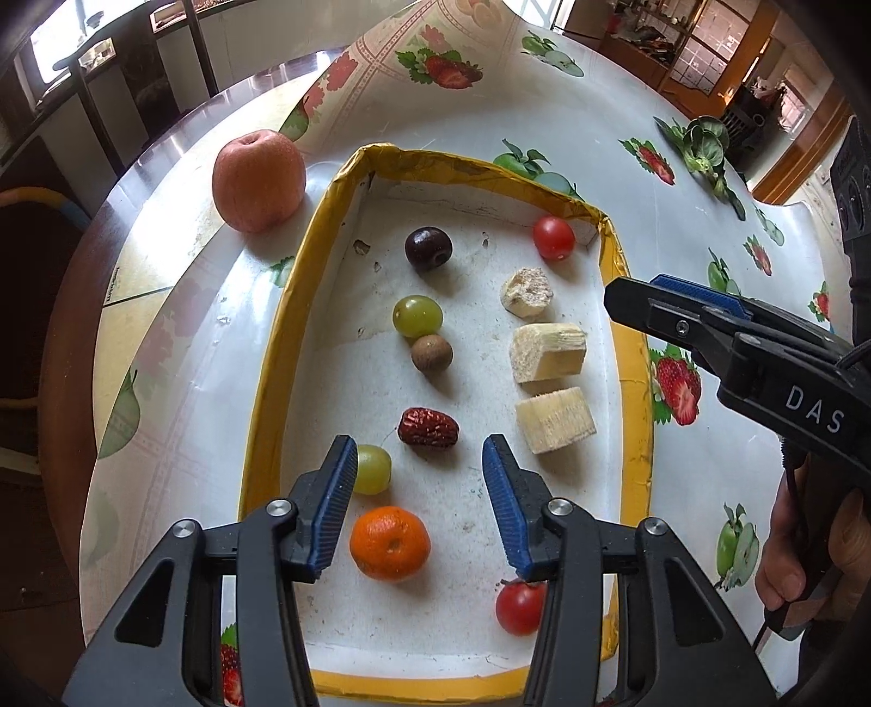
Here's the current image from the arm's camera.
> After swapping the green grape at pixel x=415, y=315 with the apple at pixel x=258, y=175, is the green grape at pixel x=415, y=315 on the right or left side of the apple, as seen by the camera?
left
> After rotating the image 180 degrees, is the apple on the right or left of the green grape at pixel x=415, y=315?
right
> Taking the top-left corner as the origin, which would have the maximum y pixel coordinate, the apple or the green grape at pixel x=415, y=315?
the green grape
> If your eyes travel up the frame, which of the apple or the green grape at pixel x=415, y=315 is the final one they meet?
the apple
